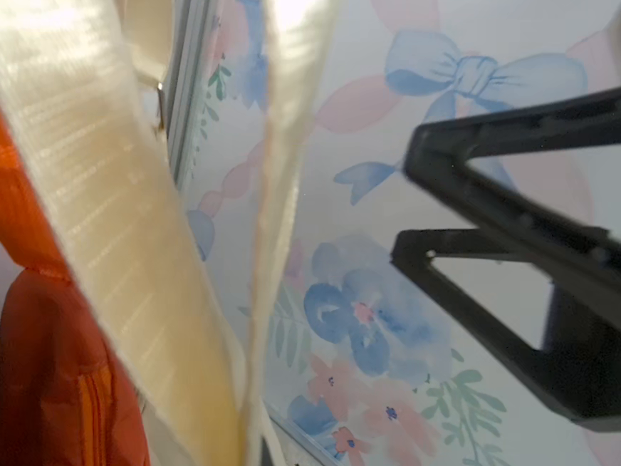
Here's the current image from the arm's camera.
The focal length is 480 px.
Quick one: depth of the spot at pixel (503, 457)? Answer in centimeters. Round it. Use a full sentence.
From the viewpoint of this photo, the spot at pixel (503, 457) is 48 cm away.
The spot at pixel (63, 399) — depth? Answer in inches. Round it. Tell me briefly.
The spot at pixel (63, 399) sits 9 in from the camera.
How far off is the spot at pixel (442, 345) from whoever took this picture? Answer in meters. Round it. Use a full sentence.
Measured from the camera, the spot at pixel (442, 345) is 0.47 m away.
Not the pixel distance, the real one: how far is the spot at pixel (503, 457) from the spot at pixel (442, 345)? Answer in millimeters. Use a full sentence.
A straight line from the spot at pixel (503, 457) to the spot at pixel (442, 345) would be 100 mm long.
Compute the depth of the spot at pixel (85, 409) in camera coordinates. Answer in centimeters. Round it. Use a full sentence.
Measured from the camera, the spot at pixel (85, 409) is 23 cm away.
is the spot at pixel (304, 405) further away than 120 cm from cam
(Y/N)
N
